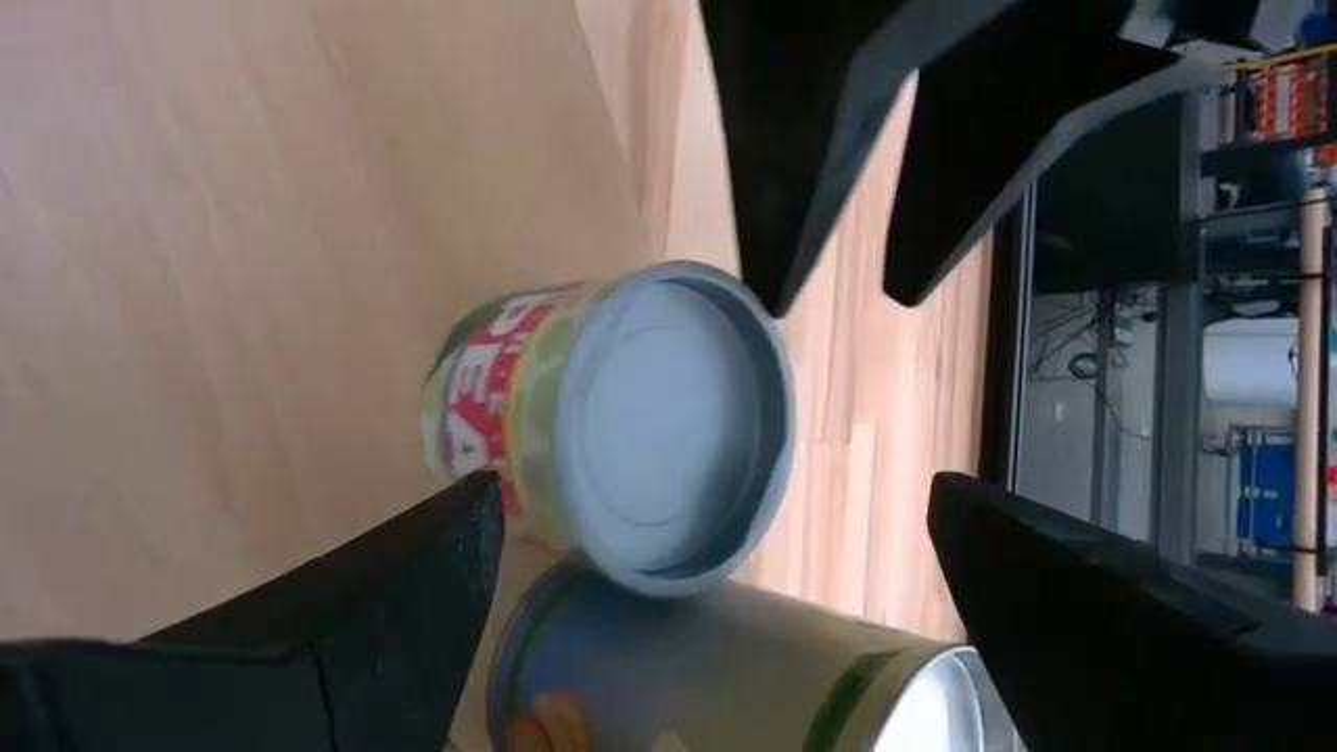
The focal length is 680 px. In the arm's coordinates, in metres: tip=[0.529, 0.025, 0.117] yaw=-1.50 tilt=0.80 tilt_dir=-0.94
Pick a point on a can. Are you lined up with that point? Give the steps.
Can: pixel (611, 393)
Going straight down, the gripper lands at: (635, 481)
Gap right in the image ~ -0.007 m
Gap up in the image ~ 0.016 m
Image right, in the arm's axes = (cos(yaw), sin(yaw)) = (cos(-1.50), sin(-1.50)) = (0.071, -0.997)
Image up, in the arm's axes = (-sin(yaw), cos(yaw)) = (0.997, 0.071)
Move = gap right * image right + gap up * image up = -0.007 * (0.071, -0.997) + 0.016 * (0.997, 0.071) = (0.015, 0.008) m
New position = tip + move = (0.529, 0.025) + (0.015, 0.008) = (0.544, 0.033) m
Length of the move = sqrt(0.015**2 + 0.008**2) = 0.017 m
Lined up (within 0.02 m)? 0.017 < 0.02, so yes
